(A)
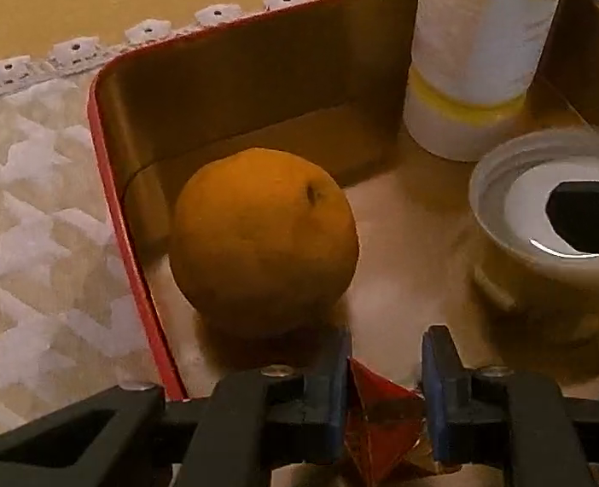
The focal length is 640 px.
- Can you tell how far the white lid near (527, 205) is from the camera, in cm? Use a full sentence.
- In camera coordinates, the white lid near (527, 205) has a depth of 17.7 cm.
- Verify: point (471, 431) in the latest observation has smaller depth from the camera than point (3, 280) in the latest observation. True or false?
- true
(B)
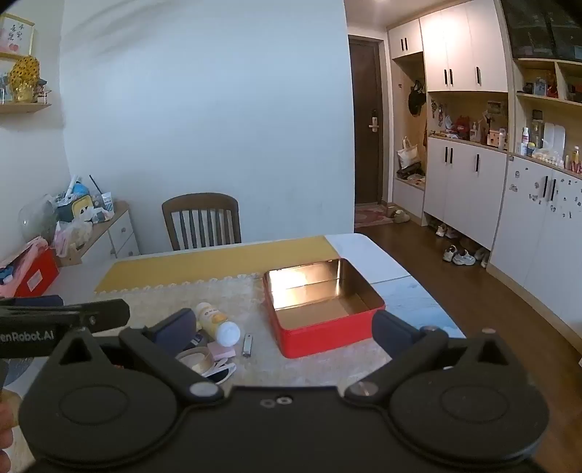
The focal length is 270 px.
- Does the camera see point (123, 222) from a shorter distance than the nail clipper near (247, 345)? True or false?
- false
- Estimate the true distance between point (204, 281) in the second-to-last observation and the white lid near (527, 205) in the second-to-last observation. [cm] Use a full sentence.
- In the real scene, point (204, 281) in the second-to-last observation and the white lid near (527, 205) in the second-to-last observation are separated by 9.4 cm, point to point.
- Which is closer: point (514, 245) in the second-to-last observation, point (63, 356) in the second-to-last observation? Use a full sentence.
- Of point (63, 356) in the second-to-last observation and point (514, 245) in the second-to-last observation, the one nearer the lens is point (514, 245) in the second-to-last observation.
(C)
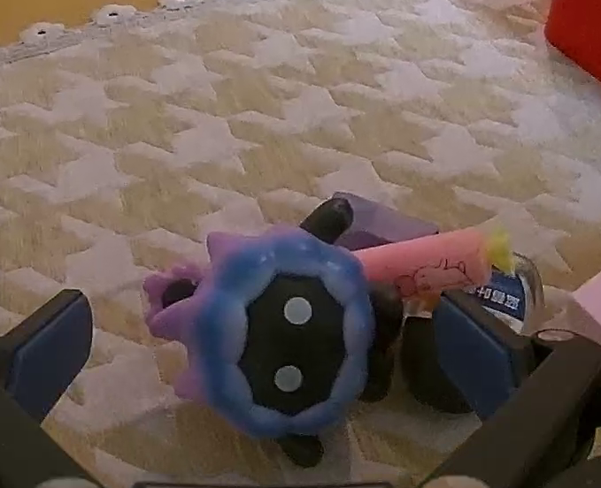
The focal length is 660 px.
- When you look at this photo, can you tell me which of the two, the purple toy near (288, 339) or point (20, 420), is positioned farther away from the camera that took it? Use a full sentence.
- Ranking the purple toy near (288, 339) and point (20, 420) by depth, the farther comes out as the purple toy near (288, 339).
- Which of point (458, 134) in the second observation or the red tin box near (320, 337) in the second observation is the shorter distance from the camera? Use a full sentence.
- For point (458, 134) in the second observation versus the red tin box near (320, 337) in the second observation, closer to the camera is the red tin box near (320, 337) in the second observation.
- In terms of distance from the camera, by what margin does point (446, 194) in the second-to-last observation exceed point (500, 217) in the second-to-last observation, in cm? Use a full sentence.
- The camera's distance to point (446, 194) in the second-to-last observation is greater than its distance to point (500, 217) in the second-to-last observation by 60.4 cm.
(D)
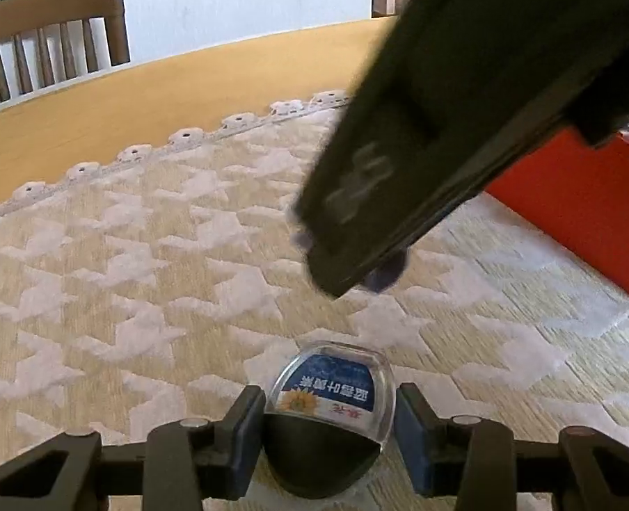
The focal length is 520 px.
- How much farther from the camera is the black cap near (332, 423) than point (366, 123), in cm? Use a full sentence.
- Relative to point (366, 123), the black cap near (332, 423) is further back by 6.9 cm.
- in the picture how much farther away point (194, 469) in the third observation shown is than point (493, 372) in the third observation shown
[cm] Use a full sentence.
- Point (194, 469) in the third observation shown is more remote from the camera than point (493, 372) in the third observation shown by 5.0 cm.
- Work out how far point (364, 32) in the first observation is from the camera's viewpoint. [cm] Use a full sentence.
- From where the picture was taken, point (364, 32) in the first observation is about 22.0 cm away.
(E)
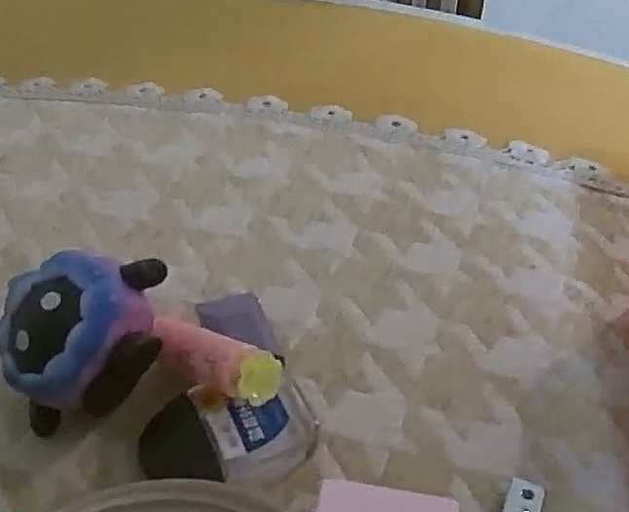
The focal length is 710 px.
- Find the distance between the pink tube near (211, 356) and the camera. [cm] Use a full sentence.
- From the lens, the pink tube near (211, 356) is about 21.2 cm away.
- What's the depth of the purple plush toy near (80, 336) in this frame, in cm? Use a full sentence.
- Relative to the camera, the purple plush toy near (80, 336) sits at a depth of 19.9 cm.
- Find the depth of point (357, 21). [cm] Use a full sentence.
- Along the camera's viewing axis, point (357, 21) is 49.0 cm out.
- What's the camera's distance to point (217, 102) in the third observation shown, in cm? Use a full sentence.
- Along the camera's viewing axis, point (217, 102) in the third observation shown is 25.7 cm out.
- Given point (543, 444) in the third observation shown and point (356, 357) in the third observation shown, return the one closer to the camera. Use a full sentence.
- When point (543, 444) in the third observation shown and point (356, 357) in the third observation shown are compared by distance to the camera, the closer is point (543, 444) in the third observation shown.
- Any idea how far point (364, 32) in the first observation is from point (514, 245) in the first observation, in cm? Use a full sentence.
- Point (514, 245) in the first observation lies at a distance from point (364, 32) in the first observation of about 9.9 cm.
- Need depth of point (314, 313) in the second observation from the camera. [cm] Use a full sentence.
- Looking through the camera, point (314, 313) in the second observation is about 53.3 cm away.
